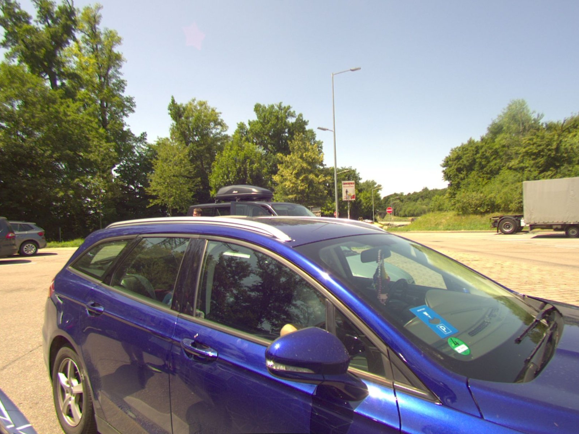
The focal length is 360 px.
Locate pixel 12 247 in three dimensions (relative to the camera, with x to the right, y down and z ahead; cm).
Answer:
(-1020, 109, 1306)

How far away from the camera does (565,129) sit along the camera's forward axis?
137ft

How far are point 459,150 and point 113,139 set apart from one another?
44.0 metres

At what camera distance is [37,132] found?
96.6ft

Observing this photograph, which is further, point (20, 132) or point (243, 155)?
point (243, 155)

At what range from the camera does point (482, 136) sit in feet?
164

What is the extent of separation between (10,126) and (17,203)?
566 centimetres

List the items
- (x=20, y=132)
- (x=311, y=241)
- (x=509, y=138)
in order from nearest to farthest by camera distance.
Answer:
(x=311, y=241) → (x=20, y=132) → (x=509, y=138)

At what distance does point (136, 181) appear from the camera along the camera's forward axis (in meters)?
36.9

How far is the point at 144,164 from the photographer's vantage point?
38557mm

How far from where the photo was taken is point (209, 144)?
50.5 metres

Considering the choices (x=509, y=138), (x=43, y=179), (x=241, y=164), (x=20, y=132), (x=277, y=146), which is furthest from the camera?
(x=277, y=146)

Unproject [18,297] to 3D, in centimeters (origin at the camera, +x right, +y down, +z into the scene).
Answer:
(-542, 156, 709)

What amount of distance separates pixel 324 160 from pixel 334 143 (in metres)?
3.60

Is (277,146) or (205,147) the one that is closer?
(205,147)

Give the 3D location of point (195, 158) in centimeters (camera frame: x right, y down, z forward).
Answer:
(-1202, -731, 4585)

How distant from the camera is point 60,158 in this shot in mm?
24813

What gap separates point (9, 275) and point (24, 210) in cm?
1903

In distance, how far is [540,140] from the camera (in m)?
35.8

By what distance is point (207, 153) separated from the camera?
4960cm

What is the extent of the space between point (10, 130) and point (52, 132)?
4.11m

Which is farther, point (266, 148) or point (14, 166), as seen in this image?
point (266, 148)

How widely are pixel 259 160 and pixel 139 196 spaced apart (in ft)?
43.9
